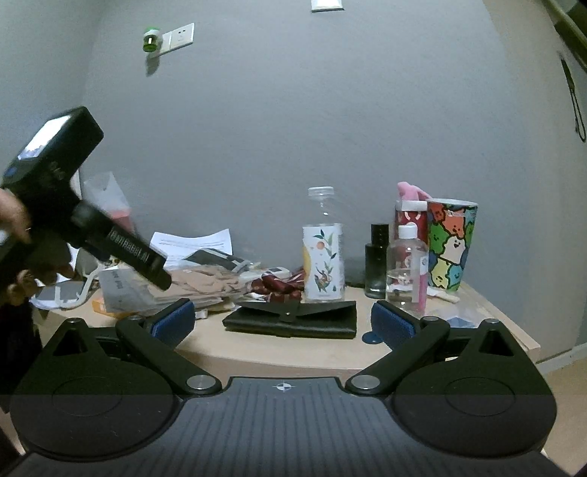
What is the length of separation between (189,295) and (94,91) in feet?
3.15

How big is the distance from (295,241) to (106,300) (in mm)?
434

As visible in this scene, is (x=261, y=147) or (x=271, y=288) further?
(x=261, y=147)

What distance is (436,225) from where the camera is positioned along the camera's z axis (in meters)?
0.40

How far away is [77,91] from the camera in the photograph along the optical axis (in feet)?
2.40

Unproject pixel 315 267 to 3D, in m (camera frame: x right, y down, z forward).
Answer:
(0.032, 0.042, 0.405)

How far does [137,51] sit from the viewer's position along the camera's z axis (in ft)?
2.26

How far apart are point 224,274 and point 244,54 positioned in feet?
1.88

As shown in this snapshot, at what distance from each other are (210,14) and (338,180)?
650 mm

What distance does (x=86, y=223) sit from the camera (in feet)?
0.54

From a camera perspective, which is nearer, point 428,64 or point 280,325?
point 280,325

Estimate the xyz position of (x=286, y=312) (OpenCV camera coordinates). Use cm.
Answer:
(-0.8, 9.0, 33.8)

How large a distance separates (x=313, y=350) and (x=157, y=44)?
90.1 cm

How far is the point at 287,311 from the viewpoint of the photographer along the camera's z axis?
34.2 cm

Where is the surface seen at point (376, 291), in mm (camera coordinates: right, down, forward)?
(134, 85, 435)

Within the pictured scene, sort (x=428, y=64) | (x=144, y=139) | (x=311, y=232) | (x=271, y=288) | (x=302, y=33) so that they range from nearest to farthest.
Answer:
1. (x=311, y=232)
2. (x=271, y=288)
3. (x=428, y=64)
4. (x=302, y=33)
5. (x=144, y=139)

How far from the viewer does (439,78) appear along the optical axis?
0.52 meters

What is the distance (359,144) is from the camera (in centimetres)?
59.1

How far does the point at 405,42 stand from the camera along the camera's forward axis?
0.53m

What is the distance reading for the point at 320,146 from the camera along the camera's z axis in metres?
0.61

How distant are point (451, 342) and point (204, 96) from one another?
0.77m

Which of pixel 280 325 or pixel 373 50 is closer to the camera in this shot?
pixel 280 325

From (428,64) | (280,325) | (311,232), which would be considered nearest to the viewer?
(280,325)
